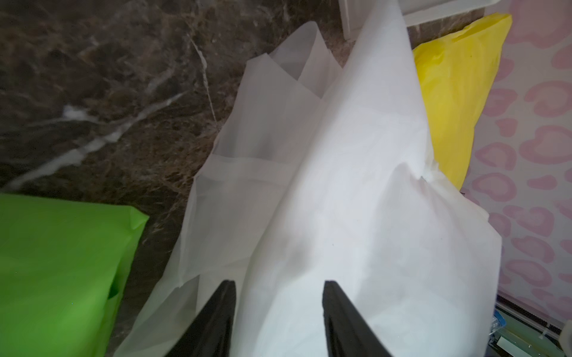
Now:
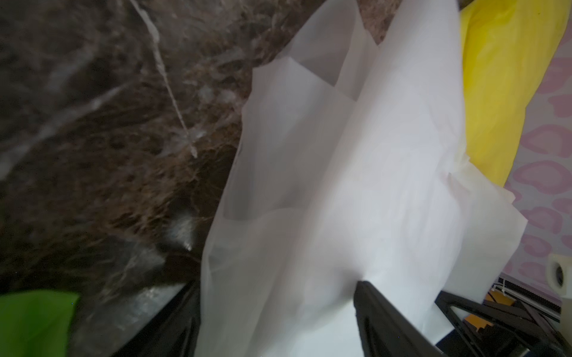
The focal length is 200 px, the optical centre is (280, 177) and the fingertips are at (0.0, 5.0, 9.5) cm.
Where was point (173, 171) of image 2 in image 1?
[206, 148]
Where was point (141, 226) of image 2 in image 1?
[182, 182]
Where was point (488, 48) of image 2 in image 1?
[428, 79]
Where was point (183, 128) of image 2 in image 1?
[214, 121]
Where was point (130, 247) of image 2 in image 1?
[174, 196]
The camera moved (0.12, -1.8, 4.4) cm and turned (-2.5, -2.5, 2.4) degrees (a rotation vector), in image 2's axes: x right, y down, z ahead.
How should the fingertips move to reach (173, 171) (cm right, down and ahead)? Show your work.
In image 1: (206, 148)
Lens distortion: small
With the camera's turn undone = (206, 148) rotated by (2.5, 2.5, -2.4) degrees = (214, 142)
Shift in x = 214 - 173 = 41 px
Pixels from centre = 214 - 280 = -66 px
Depth = (focal length * move right - pixels from centre * move ahead) / shift = (200 * 0.12 - (-66) * 4.4) / 41 = (24 - (-290.4)) / 41 = 314.4 / 41 = 7.7 cm
Right of the camera = (x - centre x) * depth / focal length = (173 - 280) * 7.7 / 200 = -4.1 cm
Down from the camera = (y - centre y) * depth / focal length = (171 - 177) * 7.7 / 200 = -0.2 cm
From the fingertips = (right, down, depth) - fingertips = (-4.1, -0.2, 7.7) - (0.0, 5.0, 9.5) = (-4.1, -5.2, -1.8) cm
Would closing now pinch that exact spot? no
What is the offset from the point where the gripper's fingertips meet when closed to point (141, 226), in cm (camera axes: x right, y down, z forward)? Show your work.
In image 1: (182, 182)
Lens distortion: small
With the camera's turn undone = (182, 182) rotated by (2.5, 2.5, -2.4) degrees = (193, 177)
Shift in x = 193 - 141 = 52 px
Pixels from centre = 193 - 280 = -87 px
Depth = (focal length * move right - pixels from centre * move ahead) / shift = (200 * 0.12 - (-87) * 4.4) / 52 = (24 - (-382.8)) / 52 = 406.8 / 52 = 7.8 cm
Right of the camera = (x - centre x) * depth / focal length = (141 - 280) * 7.8 / 200 = -5.4 cm
Down from the camera = (y - centre y) * depth / focal length = (226 - 177) * 7.8 / 200 = 1.9 cm
From the fingertips = (right, down, depth) - fingertips = (-5.4, 1.9, 7.8) - (0.0, 5.0, 9.5) = (-5.4, -3.1, -1.7) cm
Would closing now pinch that exact spot? no
